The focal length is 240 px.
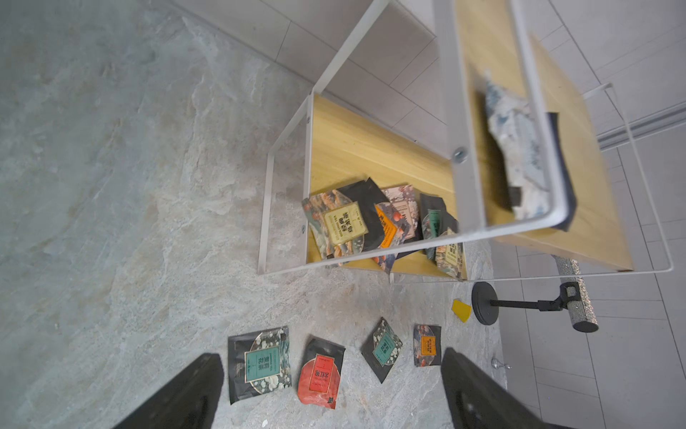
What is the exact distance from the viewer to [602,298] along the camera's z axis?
0.58 m

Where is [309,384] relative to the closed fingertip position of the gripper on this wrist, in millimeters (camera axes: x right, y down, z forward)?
(-36, 180, 276)

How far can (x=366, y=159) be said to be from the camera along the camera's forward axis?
1.011ft

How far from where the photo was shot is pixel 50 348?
244 millimetres

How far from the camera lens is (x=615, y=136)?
584 mm

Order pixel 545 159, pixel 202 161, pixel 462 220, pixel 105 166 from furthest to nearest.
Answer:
pixel 202 161 → pixel 105 166 → pixel 462 220 → pixel 545 159

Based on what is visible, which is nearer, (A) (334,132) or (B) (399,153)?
(A) (334,132)

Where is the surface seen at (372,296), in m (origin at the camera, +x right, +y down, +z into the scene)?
(0.078, 0.133, 0.476)

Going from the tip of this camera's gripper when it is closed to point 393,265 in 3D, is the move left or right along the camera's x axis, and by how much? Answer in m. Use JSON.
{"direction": "right", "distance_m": 0.075}

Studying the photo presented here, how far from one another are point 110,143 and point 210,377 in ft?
1.16

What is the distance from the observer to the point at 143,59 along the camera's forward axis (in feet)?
1.12

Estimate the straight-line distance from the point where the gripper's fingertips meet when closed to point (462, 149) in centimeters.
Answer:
10.8

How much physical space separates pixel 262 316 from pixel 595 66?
0.74m

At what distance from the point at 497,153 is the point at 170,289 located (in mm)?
362

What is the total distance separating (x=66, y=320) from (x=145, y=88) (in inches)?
11.31

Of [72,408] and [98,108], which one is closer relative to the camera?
[72,408]

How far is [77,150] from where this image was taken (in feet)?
0.93

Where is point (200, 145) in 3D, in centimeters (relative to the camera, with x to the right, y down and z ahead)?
(-19.9, -11.3, 36.0)

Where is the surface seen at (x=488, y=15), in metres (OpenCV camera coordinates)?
(0.104, -0.131, 0.160)

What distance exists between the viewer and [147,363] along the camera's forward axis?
0.28 metres

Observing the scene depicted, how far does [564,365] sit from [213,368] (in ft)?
2.88

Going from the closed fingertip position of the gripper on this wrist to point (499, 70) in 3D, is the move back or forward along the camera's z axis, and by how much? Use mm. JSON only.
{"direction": "forward", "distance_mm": 54}

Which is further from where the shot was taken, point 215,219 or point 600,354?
point 600,354

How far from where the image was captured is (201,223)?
13.39 inches

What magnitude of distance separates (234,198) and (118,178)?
138mm

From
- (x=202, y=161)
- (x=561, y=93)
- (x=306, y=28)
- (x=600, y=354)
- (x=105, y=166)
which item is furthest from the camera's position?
(x=600, y=354)

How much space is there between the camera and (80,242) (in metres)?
0.27
